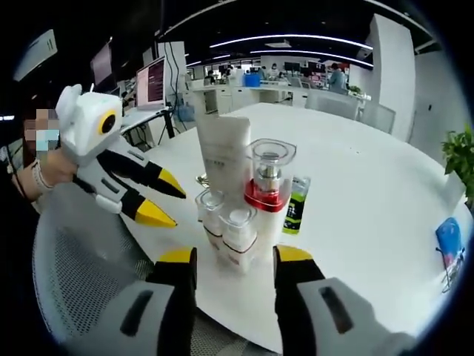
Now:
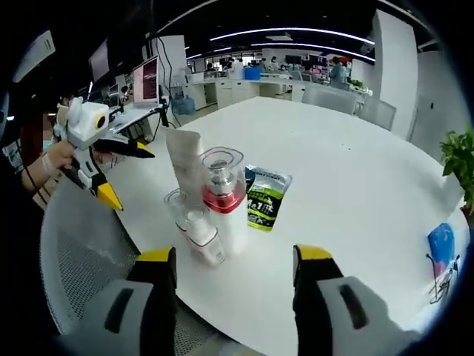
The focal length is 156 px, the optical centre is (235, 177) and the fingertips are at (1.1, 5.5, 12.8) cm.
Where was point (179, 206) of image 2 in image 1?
[217, 207]
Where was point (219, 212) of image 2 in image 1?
[267, 211]
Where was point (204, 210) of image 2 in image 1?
[250, 209]
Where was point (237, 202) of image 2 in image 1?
[285, 199]
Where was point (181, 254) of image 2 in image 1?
[203, 264]
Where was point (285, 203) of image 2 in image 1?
[307, 205]
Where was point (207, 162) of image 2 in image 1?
[257, 152]
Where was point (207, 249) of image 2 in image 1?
[246, 256]
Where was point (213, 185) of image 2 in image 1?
[264, 179]
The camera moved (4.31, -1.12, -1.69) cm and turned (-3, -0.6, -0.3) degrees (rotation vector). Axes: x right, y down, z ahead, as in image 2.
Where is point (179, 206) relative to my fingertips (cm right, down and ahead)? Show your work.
Match in image 1: (217, 207)
Lens distortion: small
With the camera's turn undone = (217, 207) rotated by (3, 0.6, 0.3) degrees = (219, 198)
Disparity in x = 219 - 179 = 40 px
Pixels from centre = 219 - 235 = -16 px
Depth = (focal length * move right - pixels from centre * move ahead) / disparity = (156 * 4.31 - (-16) * (-1.69)) / 40 = (672.36 - 27.04) / 40 = 645.32 / 40 = 16.1 cm
Right of the camera ~ -6.1 cm
Down from the camera ~ 3.1 cm
Offset = (right, down, depth) - fingertips = (-6.1, 3.1, 16.1) - (1.1, 5.5, 12.8) = (-7.2, -2.4, 3.3) cm
Between the fingers? no
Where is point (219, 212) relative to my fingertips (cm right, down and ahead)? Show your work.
Match in image 1: (267, 211)
Lens distortion: small
With the camera's turn undone = (267, 211) rotated by (3, 0.6, 0.3) degrees = (268, 203)
Disparity in x = 268 - 219 = 49 px
Pixels from centre = 268 - 235 = 33 px
Depth = (focal length * move right - pixels from centre * move ahead) / disparity = (156 * 4.31 - 33 * (-1.69)) / 49 = (672.36 - (-55.77)) / 49 = 728.13 / 49 = 14.9 cm
Right of the camera = (x - centre x) * depth / focal length = (219 - 235) * 14.9 / 156 = -1.5 cm
Down from the camera = (y - centre y) * depth / focal length = (212 - 177) * 14.9 / 156 = 3.3 cm
Offset = (right, down, depth) - fingertips = (-1.5, 3.3, 14.9) - (1.1, 5.5, 12.8) = (-2.6, -2.2, 2.1) cm
Between the fingers? no
